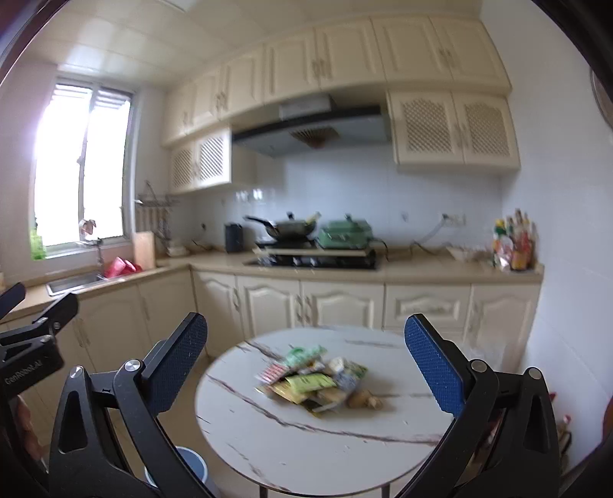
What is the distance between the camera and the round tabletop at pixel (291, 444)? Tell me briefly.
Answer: Somewhere near 0.267 m.
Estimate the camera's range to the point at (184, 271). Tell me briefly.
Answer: Depth: 1.305 m.
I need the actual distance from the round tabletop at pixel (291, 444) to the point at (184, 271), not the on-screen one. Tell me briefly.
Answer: About 1.264 m.
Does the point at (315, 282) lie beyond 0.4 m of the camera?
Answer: yes
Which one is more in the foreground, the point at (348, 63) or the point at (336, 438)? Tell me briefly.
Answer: It looks like the point at (336, 438) is nearer.
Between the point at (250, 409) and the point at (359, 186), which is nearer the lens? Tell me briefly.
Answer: The nearer one is the point at (250, 409).
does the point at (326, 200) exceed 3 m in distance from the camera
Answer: no
